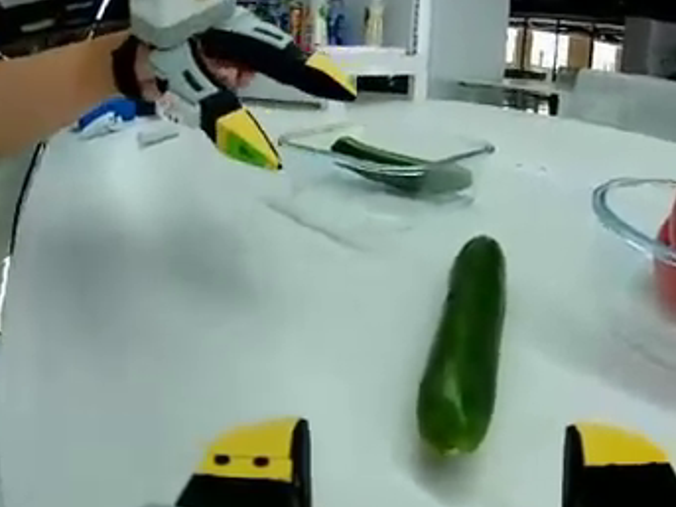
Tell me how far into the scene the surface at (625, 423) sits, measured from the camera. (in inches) 5.4 in
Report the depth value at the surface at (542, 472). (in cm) 12.9 cm
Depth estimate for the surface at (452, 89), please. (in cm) 278.8 cm
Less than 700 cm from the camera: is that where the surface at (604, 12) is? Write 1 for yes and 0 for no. 1
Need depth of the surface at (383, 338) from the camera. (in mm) 216 mm
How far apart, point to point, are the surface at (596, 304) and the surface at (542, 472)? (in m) 0.135 m
